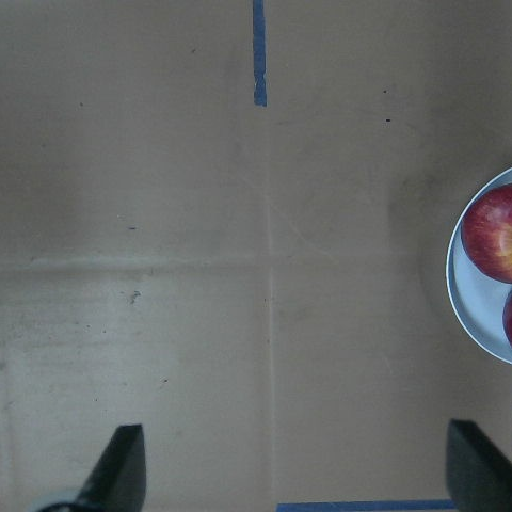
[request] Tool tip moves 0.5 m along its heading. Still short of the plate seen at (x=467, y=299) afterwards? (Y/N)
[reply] N
